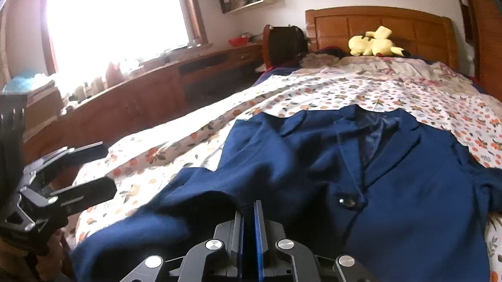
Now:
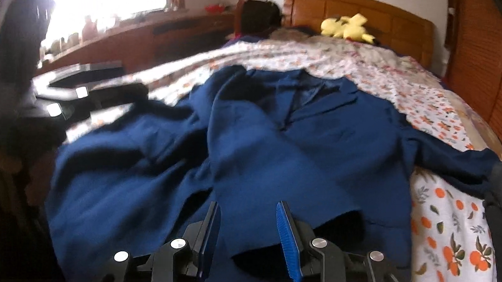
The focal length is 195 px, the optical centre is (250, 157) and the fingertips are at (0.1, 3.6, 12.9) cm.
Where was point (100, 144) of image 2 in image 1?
[136, 237]
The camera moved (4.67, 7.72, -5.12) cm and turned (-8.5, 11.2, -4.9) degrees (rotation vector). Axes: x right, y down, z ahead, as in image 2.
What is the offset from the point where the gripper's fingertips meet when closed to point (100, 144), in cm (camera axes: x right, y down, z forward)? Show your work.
In image 1: (136, 237)
Lens distortion: too large to triangulate
Estimated depth ≈ 23.0 cm
Right of the camera ≈ -22.6 cm
Down from the camera ≈ -2.1 cm
Offset = (right, down, depth) - fingertips = (-22.6, -2.1, 23.0) - (0.1, 3.6, 12.9) = (-22.7, -5.7, 10.1) cm
Would the fingertips close on that exact spot? no
